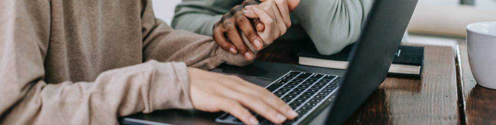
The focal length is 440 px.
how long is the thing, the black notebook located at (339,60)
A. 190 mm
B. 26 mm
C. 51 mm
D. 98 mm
A.
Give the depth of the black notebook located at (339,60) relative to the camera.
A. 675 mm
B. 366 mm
A.
